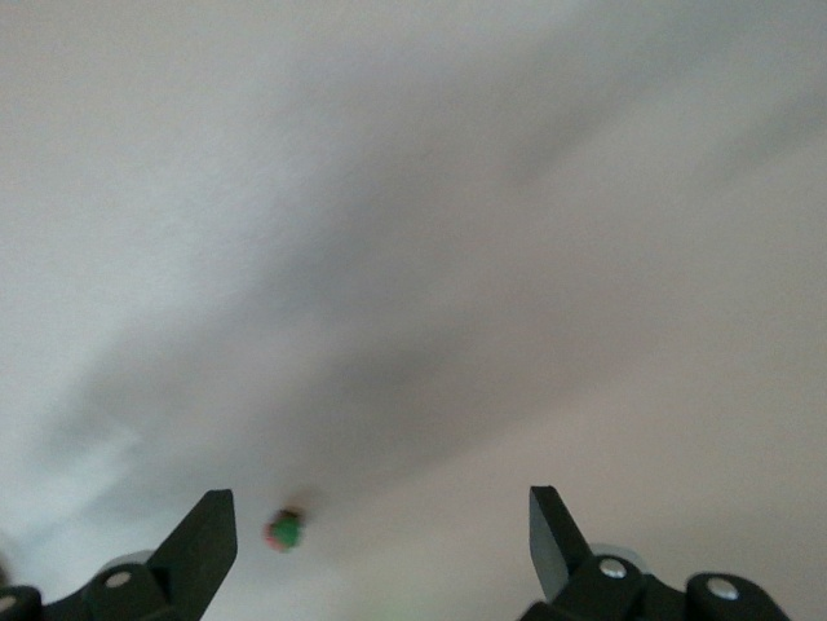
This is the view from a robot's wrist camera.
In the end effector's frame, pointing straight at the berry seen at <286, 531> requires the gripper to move down.
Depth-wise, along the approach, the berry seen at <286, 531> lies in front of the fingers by 10.1 inches.
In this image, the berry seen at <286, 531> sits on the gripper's left.
